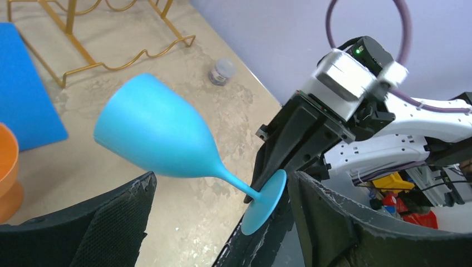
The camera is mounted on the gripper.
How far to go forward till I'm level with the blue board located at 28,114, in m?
About 0.197 metres.
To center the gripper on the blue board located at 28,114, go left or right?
Looks like left.
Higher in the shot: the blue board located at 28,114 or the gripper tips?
In the shot, the blue board located at 28,114 appears higher than the gripper tips.
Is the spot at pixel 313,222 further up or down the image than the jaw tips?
The spot at pixel 313,222 is further down in the image.
